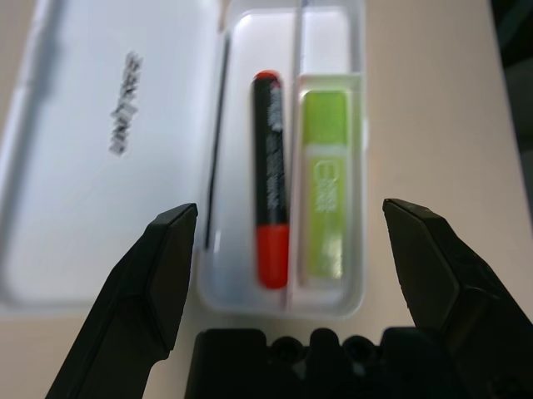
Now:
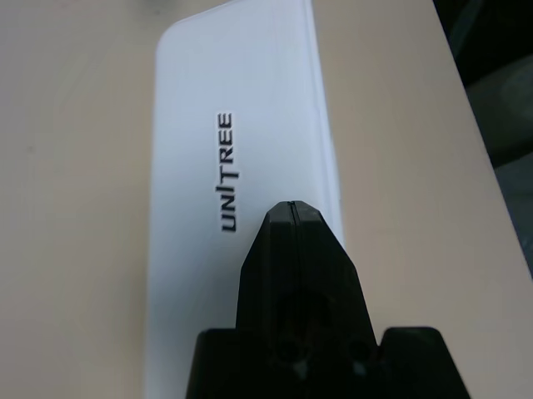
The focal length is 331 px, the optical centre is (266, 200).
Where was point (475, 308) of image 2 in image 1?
[482, 237]
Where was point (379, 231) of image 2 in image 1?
[406, 165]
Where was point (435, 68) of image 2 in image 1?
[477, 30]
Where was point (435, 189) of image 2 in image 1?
[461, 135]
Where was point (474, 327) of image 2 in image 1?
[479, 252]
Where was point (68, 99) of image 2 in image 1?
hidden
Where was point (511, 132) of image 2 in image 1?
out of view
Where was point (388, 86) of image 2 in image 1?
[431, 43]
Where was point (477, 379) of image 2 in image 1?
hidden
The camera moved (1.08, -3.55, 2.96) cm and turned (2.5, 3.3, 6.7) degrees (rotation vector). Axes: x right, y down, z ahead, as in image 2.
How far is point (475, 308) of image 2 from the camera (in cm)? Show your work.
Match in image 1: (482, 237)
Lens distortion: small
Without the rotation = (482, 237) rotated by (-2.5, -3.3, -6.7) degrees = (460, 226)
Shift in y = 226 − 308 = -82 px
Pixels from centre = 226 − 200 = 26 px
Depth = (focal length × move down − pixels from centre × move ahead) ÷ shift = (331 × (-3.55) − 26 × 2.96) ÷ (-82) = (-1175.05 − 76.96) ÷ (-82) = -1252.01 ÷ (-82) = 15.3 cm
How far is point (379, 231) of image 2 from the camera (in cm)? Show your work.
Match in image 1: (406, 165)
Lens distortion: small
Without the rotation = (406, 165) rotated by (-2.5, -3.3, -6.7) degrees = (379, 166)
Shift in y = 166 − 231 = -65 px
Pixels from centre = 166 − 200 = -34 px
Depth = (focal length × move down − pixels from centre × move ahead) ÷ shift = (331 × (-3.55) − (-34) × 2.96) ÷ (-65) = (-1175.05 − (-100.64)) ÷ (-65) = -1074.41 ÷ (-65) = 16.5 cm
